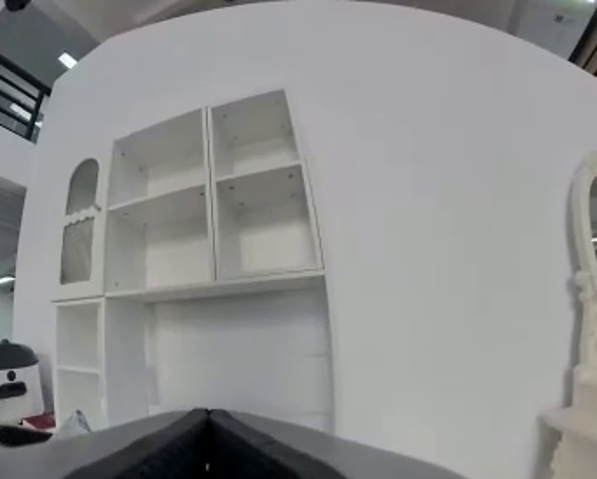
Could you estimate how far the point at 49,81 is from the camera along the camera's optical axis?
293.3cm

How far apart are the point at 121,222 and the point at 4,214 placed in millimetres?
2480

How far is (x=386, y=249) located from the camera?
0.908 meters

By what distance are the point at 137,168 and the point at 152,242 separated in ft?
1.134

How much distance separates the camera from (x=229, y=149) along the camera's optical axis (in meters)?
1.011

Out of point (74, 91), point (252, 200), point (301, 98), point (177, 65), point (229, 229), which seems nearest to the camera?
point (229, 229)

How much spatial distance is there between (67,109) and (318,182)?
2122 mm

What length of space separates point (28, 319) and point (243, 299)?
58.69 inches

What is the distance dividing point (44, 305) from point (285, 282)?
1461mm

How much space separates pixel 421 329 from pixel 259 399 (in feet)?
1.920

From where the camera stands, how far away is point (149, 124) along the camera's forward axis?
2.884ft

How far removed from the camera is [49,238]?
1152 mm

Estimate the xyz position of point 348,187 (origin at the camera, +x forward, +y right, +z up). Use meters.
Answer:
(0.984, 0.180, 0.183)

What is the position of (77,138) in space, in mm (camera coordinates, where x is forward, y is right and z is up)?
(1350, -1422, 765)

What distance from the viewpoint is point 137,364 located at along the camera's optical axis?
75.8 cm

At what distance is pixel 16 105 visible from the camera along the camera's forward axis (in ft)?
5.146

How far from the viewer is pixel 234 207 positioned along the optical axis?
36.97 inches

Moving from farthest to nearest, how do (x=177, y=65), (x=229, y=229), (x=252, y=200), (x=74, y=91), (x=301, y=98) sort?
1. (x=74, y=91)
2. (x=177, y=65)
3. (x=301, y=98)
4. (x=252, y=200)
5. (x=229, y=229)

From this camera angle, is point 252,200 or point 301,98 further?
point 301,98

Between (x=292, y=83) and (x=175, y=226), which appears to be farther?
(x=292, y=83)

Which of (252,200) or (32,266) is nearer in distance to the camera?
(252,200)

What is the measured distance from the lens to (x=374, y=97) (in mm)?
1090

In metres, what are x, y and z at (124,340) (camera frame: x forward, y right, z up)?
(0.724, -0.586, -0.342)
